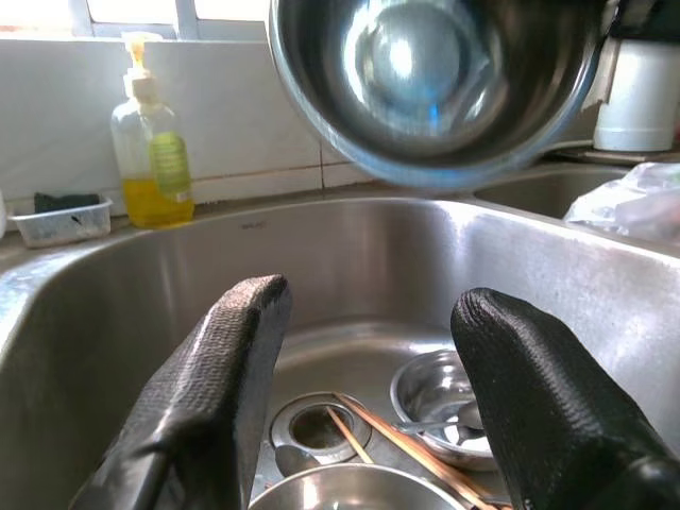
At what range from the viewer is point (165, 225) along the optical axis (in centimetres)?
46.5

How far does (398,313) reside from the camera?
1.878ft

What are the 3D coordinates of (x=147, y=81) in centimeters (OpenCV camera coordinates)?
(-19.9, -17.0, 42.9)

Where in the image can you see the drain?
[316, 426]

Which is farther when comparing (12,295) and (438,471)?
(438,471)

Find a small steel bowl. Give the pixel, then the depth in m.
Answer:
(441, 394), 0.453 m

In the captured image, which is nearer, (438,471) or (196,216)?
(438,471)

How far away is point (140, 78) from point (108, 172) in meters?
0.117

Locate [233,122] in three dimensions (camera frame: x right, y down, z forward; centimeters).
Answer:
(-13.8, -15.8, 52.8)

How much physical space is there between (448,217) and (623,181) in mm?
184

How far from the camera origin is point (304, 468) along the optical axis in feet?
1.322

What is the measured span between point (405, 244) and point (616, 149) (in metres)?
0.445

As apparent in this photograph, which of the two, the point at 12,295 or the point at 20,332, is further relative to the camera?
the point at 12,295

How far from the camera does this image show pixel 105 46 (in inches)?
17.58

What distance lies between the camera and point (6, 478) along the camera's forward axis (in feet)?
0.628

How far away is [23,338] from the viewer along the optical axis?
10.45 inches

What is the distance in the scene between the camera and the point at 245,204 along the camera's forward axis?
53.6cm

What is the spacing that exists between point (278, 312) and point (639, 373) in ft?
1.264

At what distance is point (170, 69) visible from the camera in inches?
18.95
